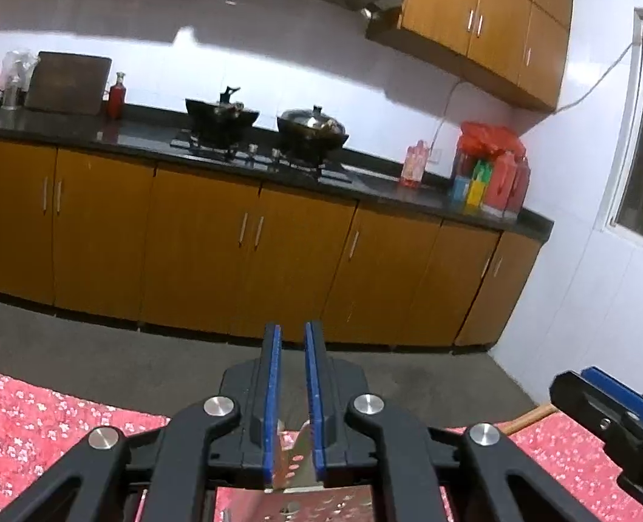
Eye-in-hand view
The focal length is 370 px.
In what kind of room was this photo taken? It was taken in a kitchen.
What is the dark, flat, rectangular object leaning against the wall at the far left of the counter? It looks like a cutting board.
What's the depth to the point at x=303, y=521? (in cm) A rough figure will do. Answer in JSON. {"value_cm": 25}
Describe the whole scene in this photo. A dark countertop with wooden cabinets below it runs along a white wall, holding two pots on a stove and several bottles. In the foreground, black gripper jaws with blue edges reach over a red patterned surface, with a grey floor beyond it.
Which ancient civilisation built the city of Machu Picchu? The Inca
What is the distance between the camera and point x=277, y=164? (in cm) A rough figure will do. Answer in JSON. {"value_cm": 137}
